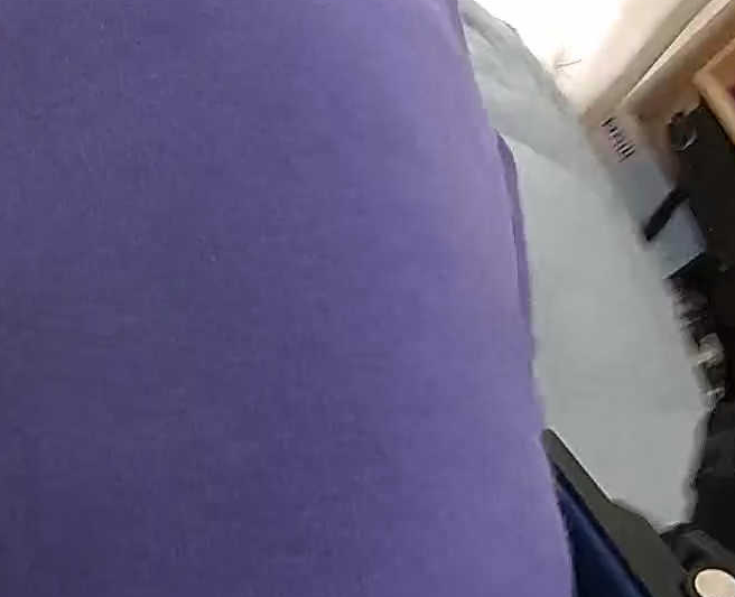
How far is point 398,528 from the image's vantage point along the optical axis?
7.5 centimetres

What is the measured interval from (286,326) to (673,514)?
0.844 meters

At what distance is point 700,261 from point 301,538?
4.518 ft

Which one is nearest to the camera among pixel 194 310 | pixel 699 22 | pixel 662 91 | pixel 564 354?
pixel 194 310

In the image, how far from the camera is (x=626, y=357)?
86.6 cm

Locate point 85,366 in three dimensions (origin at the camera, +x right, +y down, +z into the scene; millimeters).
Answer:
(-31, 8, 72)

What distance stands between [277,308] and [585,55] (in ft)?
4.335

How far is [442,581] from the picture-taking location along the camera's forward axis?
0.075 meters

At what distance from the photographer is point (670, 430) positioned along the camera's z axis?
0.888m

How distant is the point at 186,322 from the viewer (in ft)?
0.246

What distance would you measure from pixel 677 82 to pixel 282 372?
151.1cm

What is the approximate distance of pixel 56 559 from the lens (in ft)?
0.218

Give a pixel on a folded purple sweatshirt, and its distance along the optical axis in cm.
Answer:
(206,289), 7.6 cm

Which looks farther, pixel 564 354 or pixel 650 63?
pixel 650 63

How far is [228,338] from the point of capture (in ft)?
0.247

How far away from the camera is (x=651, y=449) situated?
800mm

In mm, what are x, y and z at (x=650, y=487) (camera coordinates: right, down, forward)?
(342, 221, 746)

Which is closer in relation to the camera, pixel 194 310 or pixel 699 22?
pixel 194 310
